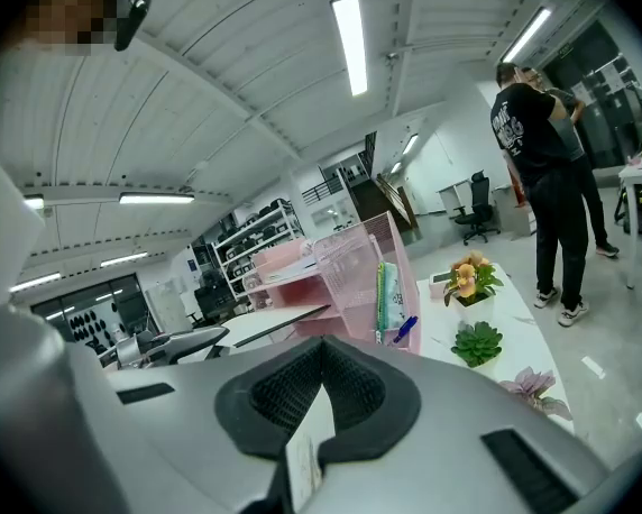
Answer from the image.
**What's the distance between point (374, 347) and the organizer located at (354, 276)? Give it in millimetres.**
250 mm

**Camera distance of the organizer located at (354, 276)? Give it in millimetres.**
340 mm

**So how far away from us is point (379, 172) in this picture? Give it in millimetres.**
4472 mm

**camera to point (374, 347) distance pls
Give it in millimetres.**
92 mm

**How much further from the lens than point (297, 389) is point (379, 297)? Give it in millimetres.**
240 mm

